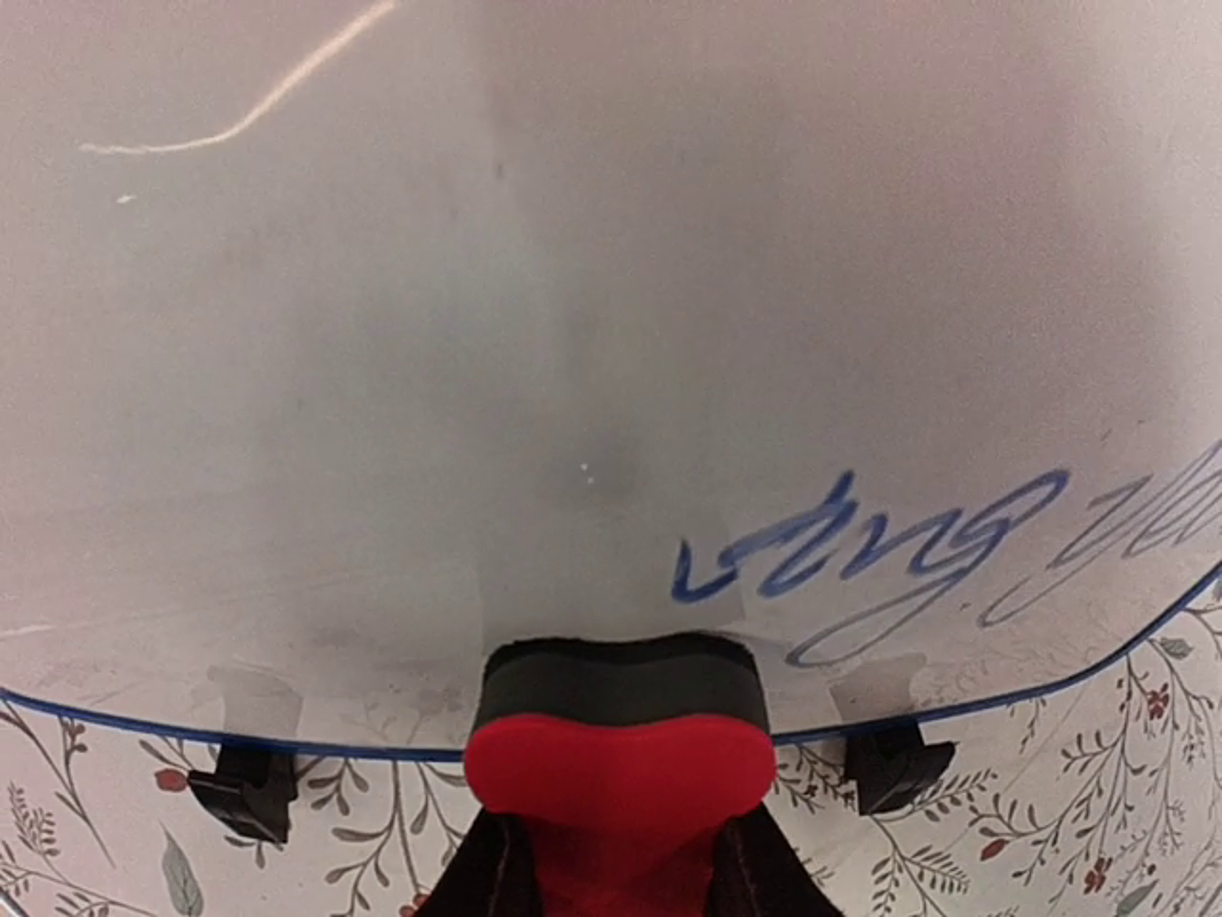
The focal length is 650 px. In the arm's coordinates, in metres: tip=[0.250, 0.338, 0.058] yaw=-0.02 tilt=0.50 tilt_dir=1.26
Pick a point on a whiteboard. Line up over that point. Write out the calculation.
Whiteboard: at (443, 333)
Where the gripper would land: (623, 788)
Offset right in the image ≈ -0.020 m
Offset up in the image ≈ 0.061 m
Image right, in the arm's axes = (cos(yaw), sin(yaw)) = (cos(-0.02), sin(-0.02)) = (1.000, -0.020)
Image up, in the arm's axes = (-sin(yaw), cos(yaw)) = (0.020, 1.000)
Move = offset right * image right + offset up * image up = -0.020 * (1.000, -0.020) + 0.061 * (0.020, 1.000) = (-0.019, 0.061) m
Goal = tip + move = (0.250, 0.338) + (-0.019, 0.061) = (0.231, 0.399) m
Length of the move = sqrt((-0.019)^2 + 0.061^2) = 0.064 m
Already lined up (within 0.02 m)? 0.064 >= 0.02, so no
